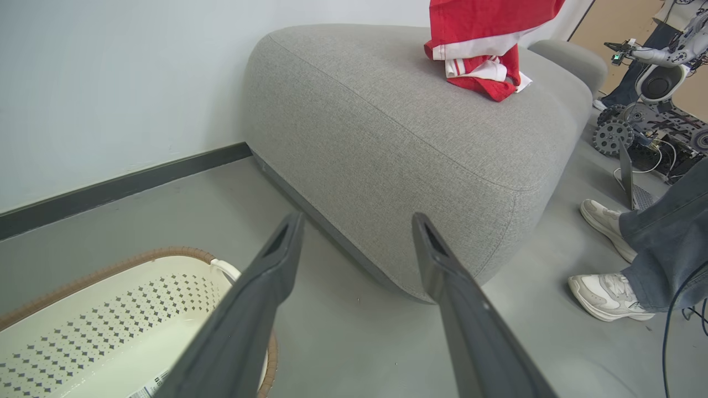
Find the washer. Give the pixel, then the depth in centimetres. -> Not in frame
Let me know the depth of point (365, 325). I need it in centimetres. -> Around 51.0 centimeters
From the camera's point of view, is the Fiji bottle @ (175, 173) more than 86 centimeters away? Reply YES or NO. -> Fiji bottle not found
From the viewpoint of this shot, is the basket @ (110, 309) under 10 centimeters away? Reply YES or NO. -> NO
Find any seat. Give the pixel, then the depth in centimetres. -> (388, 137), 35.9 centimeters
